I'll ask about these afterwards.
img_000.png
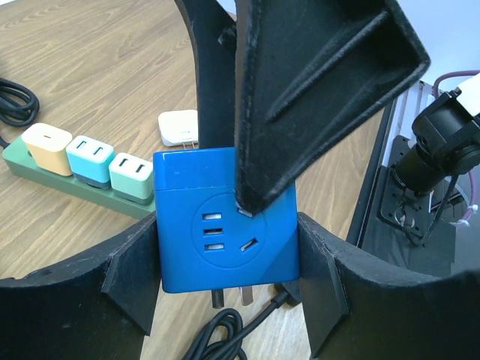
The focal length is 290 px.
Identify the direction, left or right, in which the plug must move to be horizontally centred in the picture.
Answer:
right
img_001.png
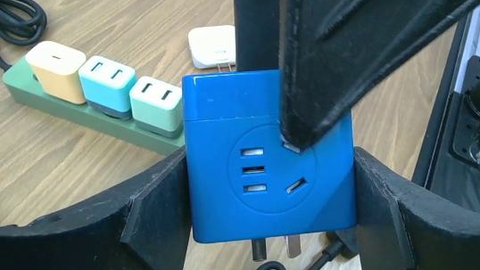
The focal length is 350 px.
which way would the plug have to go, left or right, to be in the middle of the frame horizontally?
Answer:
right
